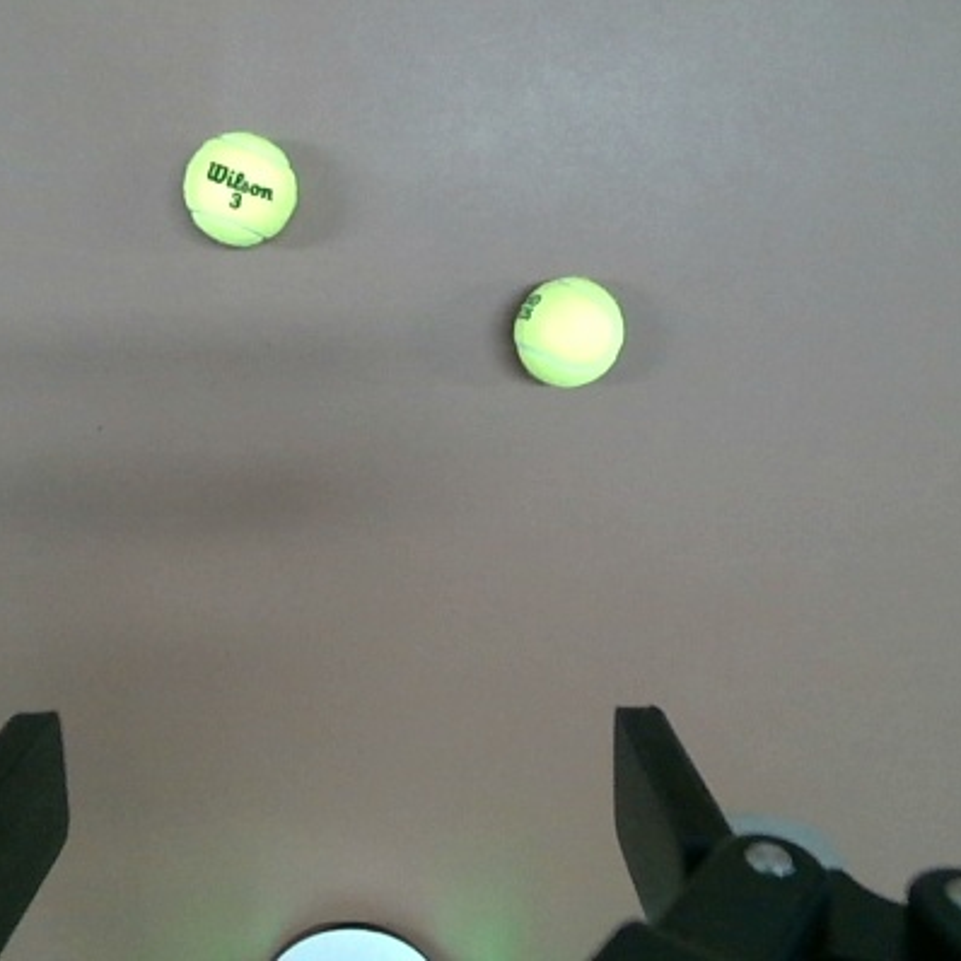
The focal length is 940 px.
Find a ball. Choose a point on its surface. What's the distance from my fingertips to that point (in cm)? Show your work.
Where the fingertips would meet: at (340, 725), depth ≈ 16.4 cm
Ball: at (571, 332), depth ≈ 56.7 cm
Ahead = object depth − fingertip depth = 56.7 − 16.4 = 40.3 cm
Right of the fingertips ≈ 11.3 cm
Down from the fingertips ≈ -9.2 cm
Total distance = √(ahead² + right² + down²) = √(40.3² + 11.3² + (-9.2)²) = 42.9 cm
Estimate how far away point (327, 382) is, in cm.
63.6
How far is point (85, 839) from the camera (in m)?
0.704
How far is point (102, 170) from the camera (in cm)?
60.8
